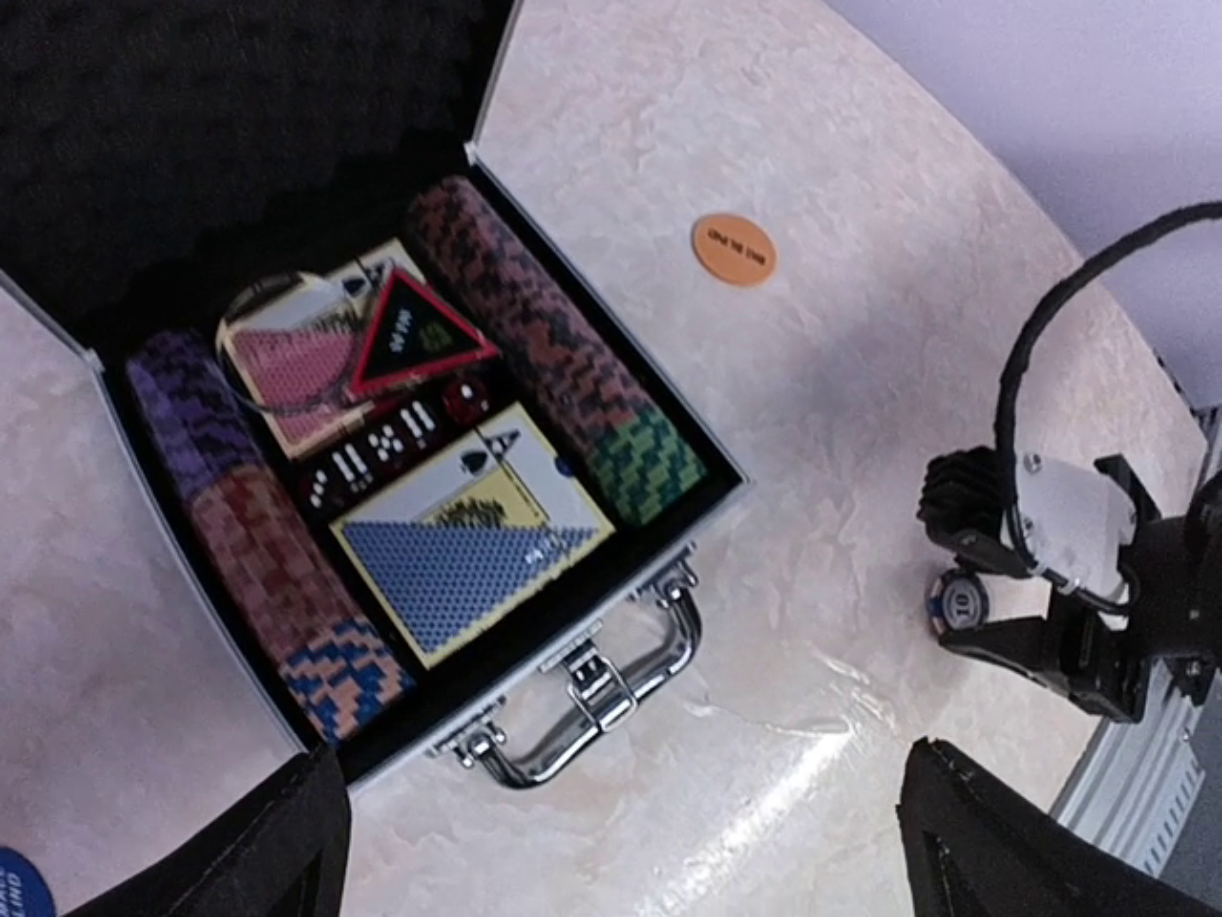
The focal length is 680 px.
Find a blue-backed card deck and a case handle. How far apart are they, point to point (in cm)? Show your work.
Blue-backed card deck: at (451, 545), depth ≈ 24.4 cm
Case handle: at (604, 692), depth ≈ 24.9 cm
Offset across the image ≈ 8.1 cm
Depth offset = 24.9 − 24.4 = 0.5 cm
Distance = √(offset across the image² + depth offset²) = √(8.1² + 0.5²) = 8.1 cm
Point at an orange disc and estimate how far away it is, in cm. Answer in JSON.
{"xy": [736, 249], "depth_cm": 35.6}
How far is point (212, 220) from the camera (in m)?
0.229
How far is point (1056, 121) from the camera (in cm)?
45.6
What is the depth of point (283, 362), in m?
0.246
